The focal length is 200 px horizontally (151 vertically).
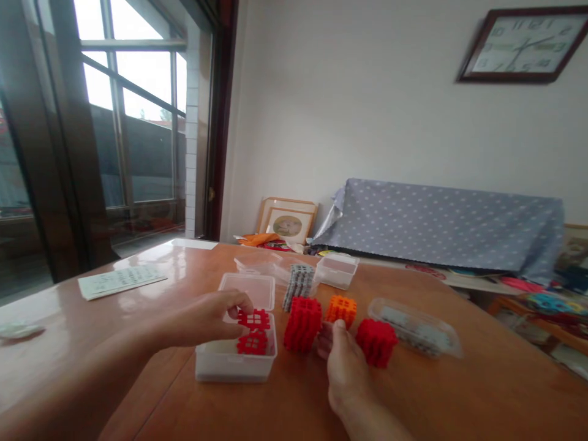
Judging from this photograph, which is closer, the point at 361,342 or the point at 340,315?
the point at 361,342

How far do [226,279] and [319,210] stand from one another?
55.43 inches

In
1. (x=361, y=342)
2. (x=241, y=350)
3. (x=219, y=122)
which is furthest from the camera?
(x=219, y=122)

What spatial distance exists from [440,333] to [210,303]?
0.497 meters

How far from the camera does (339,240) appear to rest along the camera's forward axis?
5.092 feet

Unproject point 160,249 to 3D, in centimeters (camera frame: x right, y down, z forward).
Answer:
(-59.4, 17.4, 80.8)

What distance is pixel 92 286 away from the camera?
1.532 feet

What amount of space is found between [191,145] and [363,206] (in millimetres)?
1383

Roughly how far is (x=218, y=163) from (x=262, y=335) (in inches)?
57.57

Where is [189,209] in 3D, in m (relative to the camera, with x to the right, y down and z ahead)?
(-0.910, -0.124, 1.622)

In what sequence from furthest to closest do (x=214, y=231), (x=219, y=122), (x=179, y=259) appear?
1. (x=214, y=231)
2. (x=219, y=122)
3. (x=179, y=259)

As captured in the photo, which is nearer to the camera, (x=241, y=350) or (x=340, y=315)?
(x=241, y=350)

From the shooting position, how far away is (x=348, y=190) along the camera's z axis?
1423mm

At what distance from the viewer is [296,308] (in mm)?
355

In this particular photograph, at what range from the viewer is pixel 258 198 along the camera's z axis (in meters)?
1.784

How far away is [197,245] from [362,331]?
751 millimetres

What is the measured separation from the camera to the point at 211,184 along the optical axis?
145.9 centimetres

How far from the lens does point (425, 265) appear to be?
1625mm

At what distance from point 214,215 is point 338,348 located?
1502 millimetres

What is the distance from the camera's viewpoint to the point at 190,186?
5.132ft

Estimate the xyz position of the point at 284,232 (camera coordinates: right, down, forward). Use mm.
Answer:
(-91, 140, 1721)

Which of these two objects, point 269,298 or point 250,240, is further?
point 250,240

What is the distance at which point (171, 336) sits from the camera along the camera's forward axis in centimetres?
21.4
